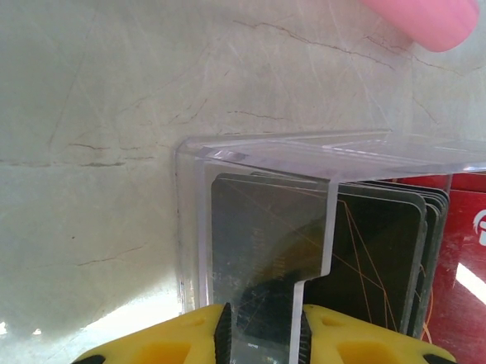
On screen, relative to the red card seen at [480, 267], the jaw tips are lower.
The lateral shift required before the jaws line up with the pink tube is 2.5 in to the right.
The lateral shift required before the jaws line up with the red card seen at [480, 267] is 2.5 in to the right.
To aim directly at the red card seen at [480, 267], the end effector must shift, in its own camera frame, up.
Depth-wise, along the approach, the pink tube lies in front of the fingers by 2.3 in.
